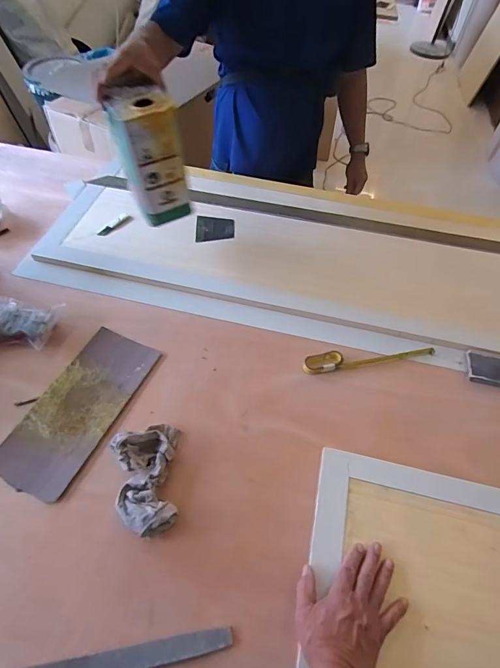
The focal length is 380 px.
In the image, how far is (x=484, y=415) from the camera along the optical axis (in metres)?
0.71

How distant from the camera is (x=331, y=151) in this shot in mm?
2609

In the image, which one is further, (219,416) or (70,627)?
(219,416)

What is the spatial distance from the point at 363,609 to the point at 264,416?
325mm

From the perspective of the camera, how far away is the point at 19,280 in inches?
35.37

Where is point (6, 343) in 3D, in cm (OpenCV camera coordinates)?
(-48.6, 1.9, 76.3)

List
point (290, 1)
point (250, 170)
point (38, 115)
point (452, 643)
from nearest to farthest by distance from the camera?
point (452, 643) < point (290, 1) < point (250, 170) < point (38, 115)

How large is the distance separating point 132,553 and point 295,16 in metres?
1.23

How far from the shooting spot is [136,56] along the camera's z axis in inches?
27.42

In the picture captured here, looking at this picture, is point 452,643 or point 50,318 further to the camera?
point 50,318

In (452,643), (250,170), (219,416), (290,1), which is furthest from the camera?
(250,170)

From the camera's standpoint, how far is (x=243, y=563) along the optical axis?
0.58 metres

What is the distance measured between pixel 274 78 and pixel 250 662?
1284 millimetres

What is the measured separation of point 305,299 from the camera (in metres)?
1.11

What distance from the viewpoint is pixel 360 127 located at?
1.22 metres

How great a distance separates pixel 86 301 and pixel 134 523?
1.545 ft

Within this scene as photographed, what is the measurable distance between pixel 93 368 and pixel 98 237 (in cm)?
37.6

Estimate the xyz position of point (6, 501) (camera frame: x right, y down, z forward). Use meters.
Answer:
(-0.393, 0.270, 0.618)

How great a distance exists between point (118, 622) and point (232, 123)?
1.16 meters

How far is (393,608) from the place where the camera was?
529 mm

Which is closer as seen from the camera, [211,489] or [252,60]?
[211,489]

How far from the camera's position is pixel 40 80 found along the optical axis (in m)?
1.74

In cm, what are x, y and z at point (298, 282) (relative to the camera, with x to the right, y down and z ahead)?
(13.9, -14.6, 109.2)
